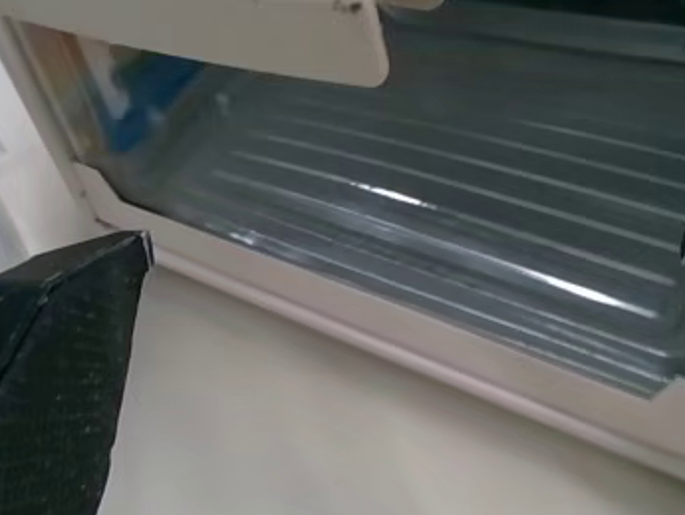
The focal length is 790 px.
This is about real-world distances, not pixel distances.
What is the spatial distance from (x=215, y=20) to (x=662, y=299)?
0.157 meters

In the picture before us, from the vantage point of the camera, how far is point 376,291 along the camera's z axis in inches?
10.27

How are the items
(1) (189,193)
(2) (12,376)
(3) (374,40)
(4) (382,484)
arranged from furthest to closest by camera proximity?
(1) (189,193)
(4) (382,484)
(3) (374,40)
(2) (12,376)

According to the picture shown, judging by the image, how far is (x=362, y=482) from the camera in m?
0.257

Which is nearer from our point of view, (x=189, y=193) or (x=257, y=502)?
(x=257, y=502)

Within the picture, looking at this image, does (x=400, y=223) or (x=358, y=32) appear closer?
(x=358, y=32)

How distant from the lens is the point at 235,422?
290 millimetres

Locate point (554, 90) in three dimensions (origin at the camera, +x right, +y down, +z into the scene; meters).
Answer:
(0.094, -0.074, 0.339)

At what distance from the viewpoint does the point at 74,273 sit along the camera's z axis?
0.270 feet

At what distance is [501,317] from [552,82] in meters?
0.146

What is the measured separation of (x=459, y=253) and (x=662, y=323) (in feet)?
0.244

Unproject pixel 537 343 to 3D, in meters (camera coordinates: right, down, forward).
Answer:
(0.057, 0.025, 0.229)

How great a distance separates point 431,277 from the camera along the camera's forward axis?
26.8 cm

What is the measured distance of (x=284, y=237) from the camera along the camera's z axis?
0.307m

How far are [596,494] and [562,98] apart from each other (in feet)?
0.565

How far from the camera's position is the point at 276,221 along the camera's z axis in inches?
12.41

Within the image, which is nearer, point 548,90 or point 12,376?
point 12,376

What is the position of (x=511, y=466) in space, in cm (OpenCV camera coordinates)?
(5.3, 6.5, 24.8)

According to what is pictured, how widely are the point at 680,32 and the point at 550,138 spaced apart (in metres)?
0.079

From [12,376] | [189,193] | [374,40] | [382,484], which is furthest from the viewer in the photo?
[189,193]

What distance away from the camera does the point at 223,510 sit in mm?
262

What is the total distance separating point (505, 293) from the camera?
10.15 inches

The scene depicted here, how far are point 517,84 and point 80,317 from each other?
0.980ft
